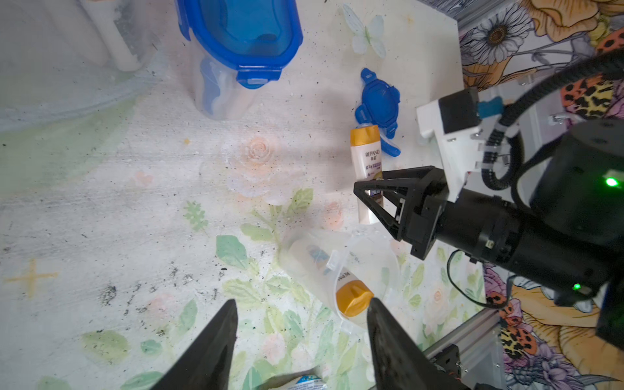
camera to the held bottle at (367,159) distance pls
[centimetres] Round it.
Approx. 27 cm
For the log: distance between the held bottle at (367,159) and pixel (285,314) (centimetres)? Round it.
Approx. 23 cm
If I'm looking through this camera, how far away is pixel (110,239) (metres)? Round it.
Approx. 0.22 m
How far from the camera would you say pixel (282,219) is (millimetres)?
Approx. 313 mm
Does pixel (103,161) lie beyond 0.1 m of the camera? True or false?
True
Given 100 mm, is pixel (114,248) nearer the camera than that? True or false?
False
